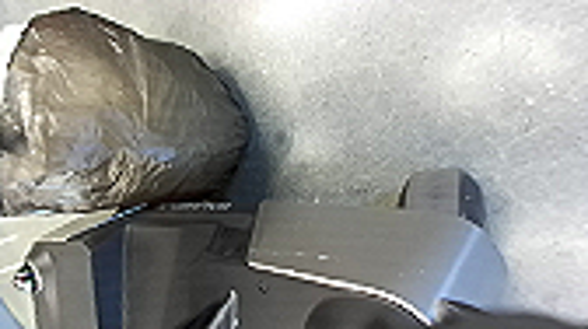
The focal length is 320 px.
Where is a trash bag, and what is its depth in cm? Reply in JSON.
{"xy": [124, 124], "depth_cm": 37.4}
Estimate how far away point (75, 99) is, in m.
0.35
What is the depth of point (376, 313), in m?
0.19
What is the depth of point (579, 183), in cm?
34.1
